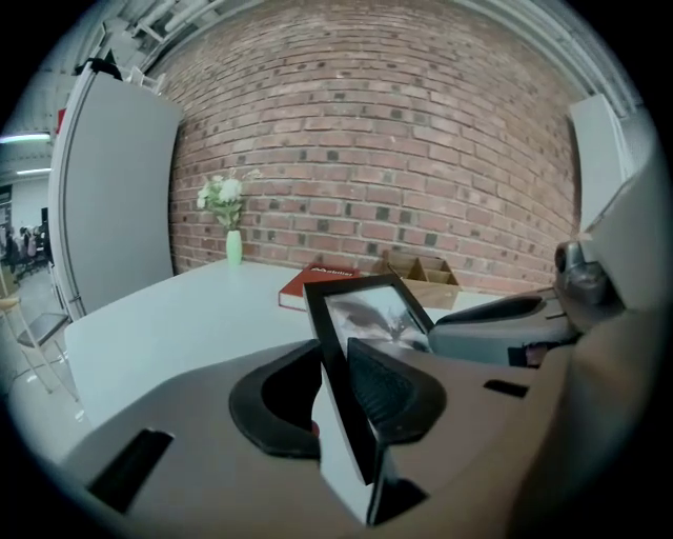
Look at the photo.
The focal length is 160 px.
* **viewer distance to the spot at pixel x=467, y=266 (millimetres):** 484
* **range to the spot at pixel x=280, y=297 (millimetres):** 319
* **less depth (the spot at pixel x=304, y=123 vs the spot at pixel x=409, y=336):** spot at pixel x=409, y=336
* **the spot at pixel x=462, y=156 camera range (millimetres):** 387
